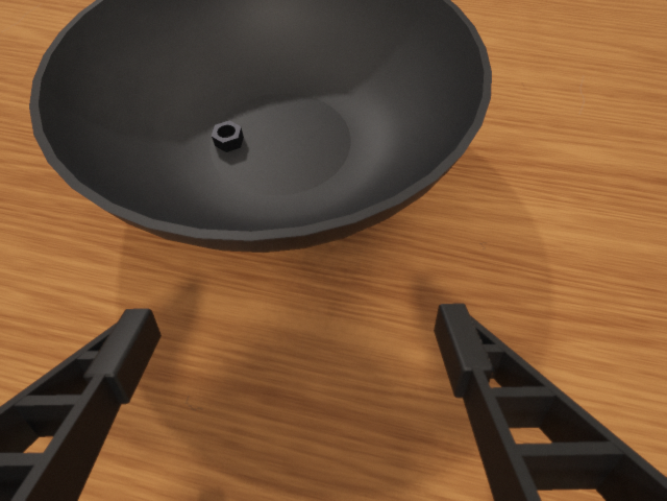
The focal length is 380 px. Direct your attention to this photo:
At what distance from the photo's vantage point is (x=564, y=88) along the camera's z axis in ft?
0.706

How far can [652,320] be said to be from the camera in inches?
5.80

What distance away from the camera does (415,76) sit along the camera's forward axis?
18.5cm

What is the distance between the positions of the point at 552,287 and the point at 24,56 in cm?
31.1

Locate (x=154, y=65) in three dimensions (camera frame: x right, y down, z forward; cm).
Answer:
(-8.8, -9.1, 18.8)

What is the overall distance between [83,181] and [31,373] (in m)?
0.073

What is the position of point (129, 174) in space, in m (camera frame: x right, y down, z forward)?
(-0.083, -0.031, 0.156)

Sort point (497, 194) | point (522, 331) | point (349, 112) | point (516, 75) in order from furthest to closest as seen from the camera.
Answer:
1. point (516, 75)
2. point (349, 112)
3. point (497, 194)
4. point (522, 331)

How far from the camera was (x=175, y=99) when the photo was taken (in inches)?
7.57

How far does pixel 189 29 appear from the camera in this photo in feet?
0.645

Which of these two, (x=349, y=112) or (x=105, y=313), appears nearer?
(x=105, y=313)

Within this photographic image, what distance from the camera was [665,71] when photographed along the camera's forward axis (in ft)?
0.732

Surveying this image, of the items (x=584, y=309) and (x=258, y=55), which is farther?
(x=258, y=55)

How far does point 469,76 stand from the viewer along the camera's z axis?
15.4cm

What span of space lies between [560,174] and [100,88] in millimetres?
215

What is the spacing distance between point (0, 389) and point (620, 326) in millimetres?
228

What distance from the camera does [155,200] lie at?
151 millimetres

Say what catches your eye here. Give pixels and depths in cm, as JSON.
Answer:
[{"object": "nut", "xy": [225, 132], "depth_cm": 18.8}, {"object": "bowl", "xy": [293, 96], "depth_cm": 20.5}]
